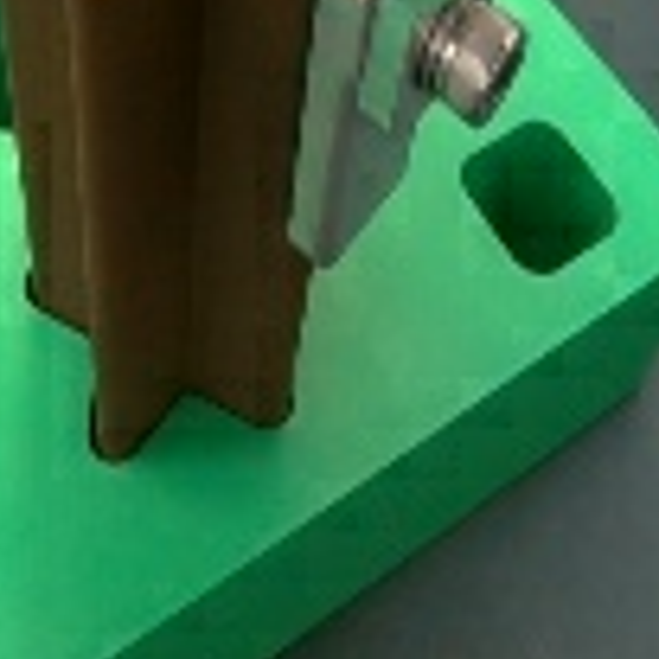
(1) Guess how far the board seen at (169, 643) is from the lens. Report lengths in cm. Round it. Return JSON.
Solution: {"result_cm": 18}
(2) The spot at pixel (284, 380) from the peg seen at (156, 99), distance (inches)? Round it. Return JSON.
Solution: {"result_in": 2}
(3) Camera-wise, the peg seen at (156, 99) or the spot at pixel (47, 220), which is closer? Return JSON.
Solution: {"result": "peg seen at (156, 99)"}
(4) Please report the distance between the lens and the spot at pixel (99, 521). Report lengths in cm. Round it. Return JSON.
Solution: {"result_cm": 17}
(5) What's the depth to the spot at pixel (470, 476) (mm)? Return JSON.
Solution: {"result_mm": 223}
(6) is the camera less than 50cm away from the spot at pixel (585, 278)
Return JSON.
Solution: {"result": true}
